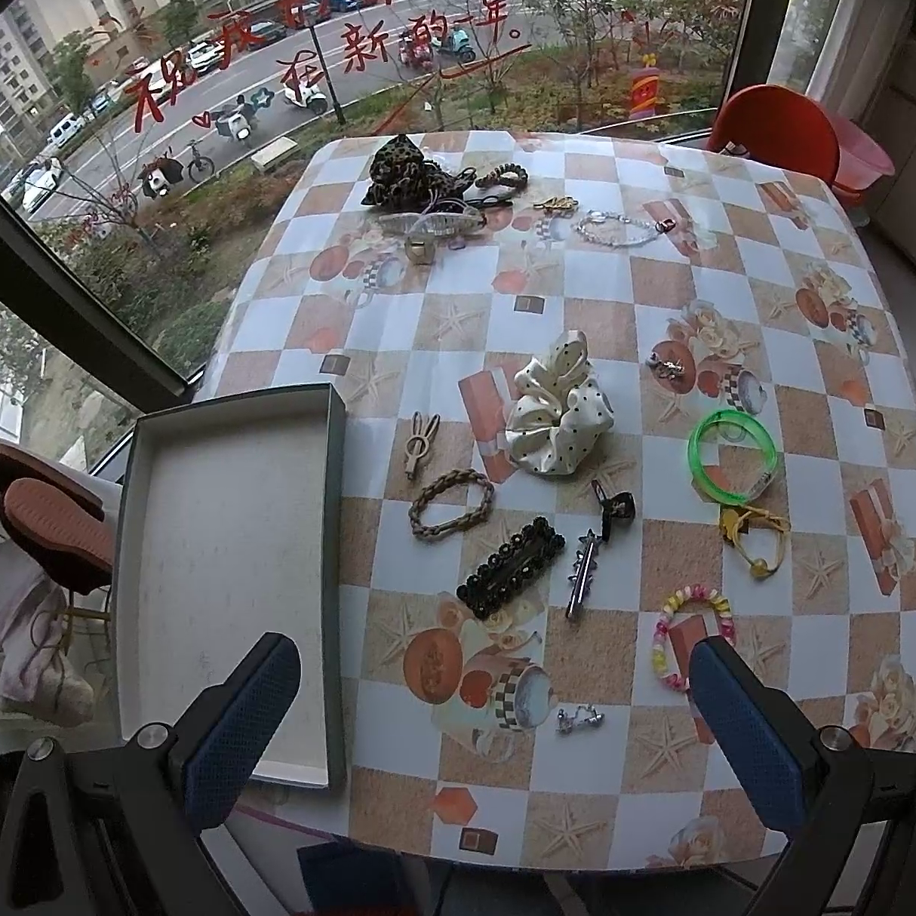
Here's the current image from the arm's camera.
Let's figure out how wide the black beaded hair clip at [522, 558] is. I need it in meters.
0.032 m

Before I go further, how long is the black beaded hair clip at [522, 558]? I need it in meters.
0.079 m

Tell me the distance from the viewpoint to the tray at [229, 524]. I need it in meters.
0.337 m

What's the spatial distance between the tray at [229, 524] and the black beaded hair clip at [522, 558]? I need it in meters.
0.237 m

